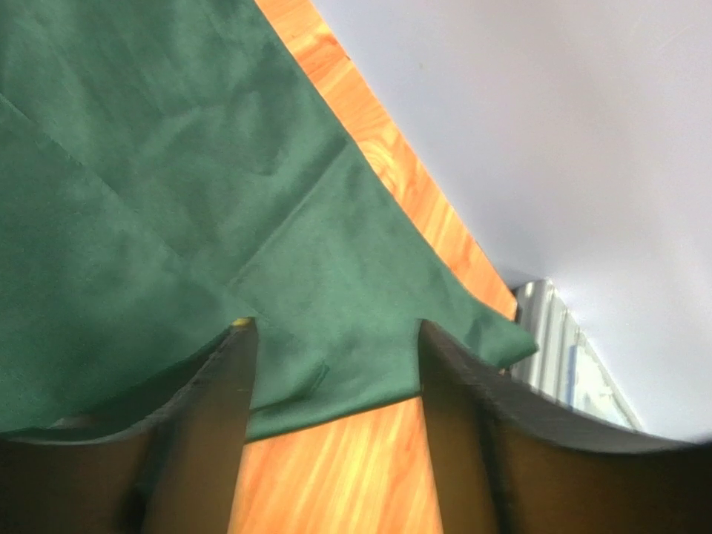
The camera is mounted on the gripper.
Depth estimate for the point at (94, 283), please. 16.0 cm
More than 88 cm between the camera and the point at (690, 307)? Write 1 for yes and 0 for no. 0
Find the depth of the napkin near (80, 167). 16.7 cm
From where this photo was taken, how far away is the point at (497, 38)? 35.6 cm
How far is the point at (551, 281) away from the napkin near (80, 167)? 43.0 cm
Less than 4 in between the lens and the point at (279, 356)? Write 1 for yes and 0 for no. 0
